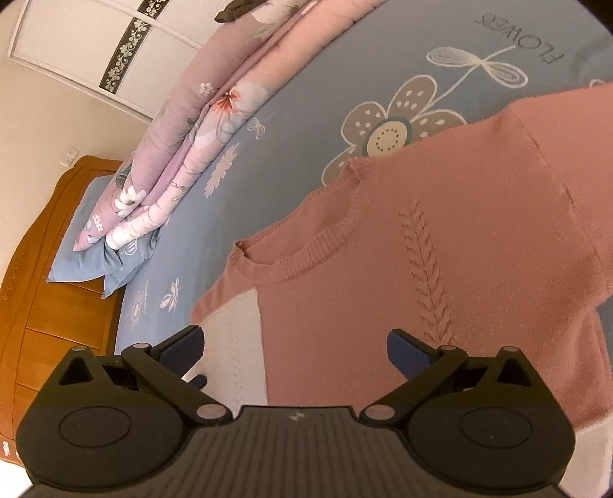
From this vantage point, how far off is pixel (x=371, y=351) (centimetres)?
around 20.8 cm
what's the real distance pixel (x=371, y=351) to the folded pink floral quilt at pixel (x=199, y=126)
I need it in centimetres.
around 69.5 cm
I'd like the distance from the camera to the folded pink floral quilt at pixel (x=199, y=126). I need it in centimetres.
around 65.3 cm
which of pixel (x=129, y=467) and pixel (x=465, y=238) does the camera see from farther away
pixel (x=465, y=238)
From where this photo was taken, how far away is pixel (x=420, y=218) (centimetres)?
around 21.1 cm
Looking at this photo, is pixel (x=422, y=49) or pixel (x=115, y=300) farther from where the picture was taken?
pixel (x=115, y=300)
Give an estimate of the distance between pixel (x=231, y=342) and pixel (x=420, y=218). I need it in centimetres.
around 26.4 cm
